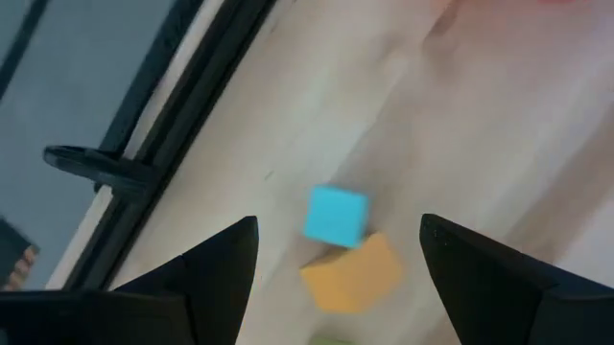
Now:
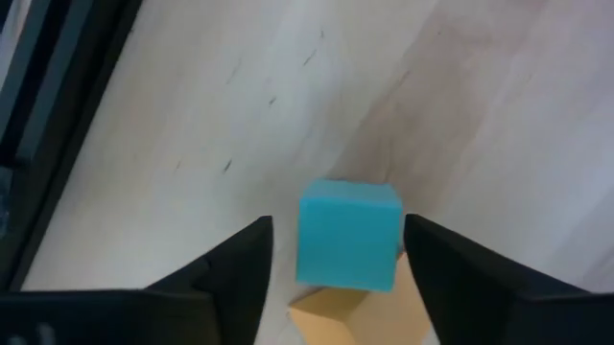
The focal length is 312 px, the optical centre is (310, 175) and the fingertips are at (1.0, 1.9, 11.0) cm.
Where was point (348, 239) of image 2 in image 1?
[335, 213]
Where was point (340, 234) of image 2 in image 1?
[330, 210]
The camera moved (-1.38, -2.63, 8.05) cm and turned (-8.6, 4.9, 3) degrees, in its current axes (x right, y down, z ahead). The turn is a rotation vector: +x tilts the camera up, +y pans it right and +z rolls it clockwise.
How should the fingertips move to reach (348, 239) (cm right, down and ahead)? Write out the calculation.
Same point in image 1: (335, 213)
Lens distortion: small
With the camera's turn undone = (335, 213) rotated by (8.6, -4.9, -3) degrees = (309, 165)
Parallax in y = 165 - 239 = -74 px
Pixels from centre = 165 - 175 = -10 px
Depth = (focal length · move down - pixels from centre · move ahead) / parallax = (312 · (-2.63) - (-10) · 8.05) / (-74) = (-820.56 - (-80.5)) / (-74) = -740.06 / (-74) = 10.0 cm
Right of the camera = (x - centre x) · depth / focal length = (348 - 310) · 10.0 / 312 = 1.2 cm
Down from the camera = (y - centre y) · depth / focal length = (239 - 175) · 10.0 / 312 = 2.1 cm
Offset = (right, down, depth) - fingertips = (1.2, 2.1, 10.0) - (1.0, 1.9, 11.0) = (0.2, 0.2, -1.0) cm
Between the fingers? yes
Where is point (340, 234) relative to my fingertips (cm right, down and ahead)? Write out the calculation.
Same point in image 1: (330, 210)
Lens distortion: small
With the camera's turn undone = (330, 210) rotated by (8.6, -4.9, -3) degrees = (304, 163)
Parallax in y = 163 - 234 = -71 px
Pixels from centre = 163 - 175 = -12 px
Depth = (focal length · move down - pixels from centre · move ahead) / parallax = (312 · (-2.63) - (-12) · 8.05) / (-71) = (-820.56 - (-96.6)) / (-71) = -723.96 / (-71) = 10.2 cm
Right of the camera = (x - centre x) · depth / focal length = (340 - 310) · 10.2 / 312 = 1.0 cm
Down from the camera = (y - centre y) · depth / focal length = (234 - 175) · 10.2 / 312 = 1.9 cm
Offset = (right, down, depth) - fingertips = (1.0, 1.9, 10.2) - (1.0, 1.9, 11.0) = (0.0, 0.0, -0.8) cm
Between the fingers? yes
